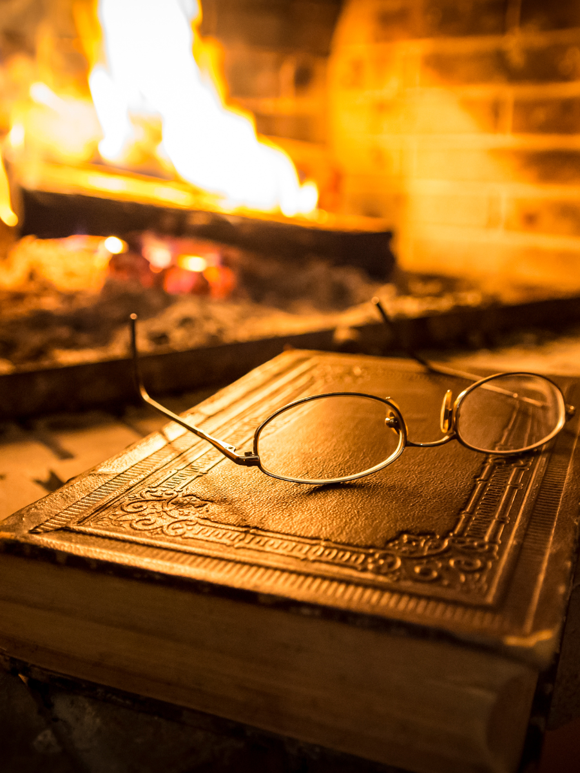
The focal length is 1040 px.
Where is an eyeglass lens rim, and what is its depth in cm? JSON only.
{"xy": [343, 478], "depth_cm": 33.0}
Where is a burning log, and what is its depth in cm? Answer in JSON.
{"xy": [185, 218], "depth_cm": 84.4}
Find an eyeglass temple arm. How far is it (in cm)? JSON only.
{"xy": [178, 419], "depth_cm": 36.8}
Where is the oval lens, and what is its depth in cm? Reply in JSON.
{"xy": [327, 439], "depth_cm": 37.0}
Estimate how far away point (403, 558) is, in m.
0.29
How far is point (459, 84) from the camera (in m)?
0.90
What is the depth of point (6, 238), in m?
0.87
